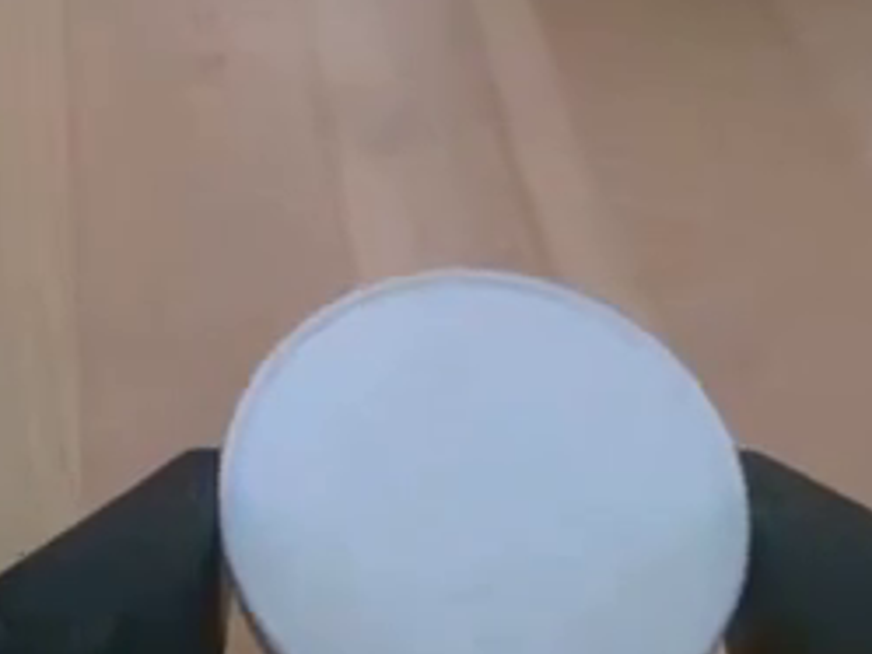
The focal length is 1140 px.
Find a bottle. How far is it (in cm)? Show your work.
Position in the image: (481, 568)
Opposite edges: (268, 651), (729, 440)
Size in the image = √((729 − 268)² + (651 − 440)²) = 507 px
True size ≈ 4.2 cm
Distance = focal length × true size / size in the image = 1140 × 4.2 / 507 = 9.4 cm
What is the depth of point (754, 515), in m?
0.09
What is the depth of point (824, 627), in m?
0.08
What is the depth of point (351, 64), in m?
0.22
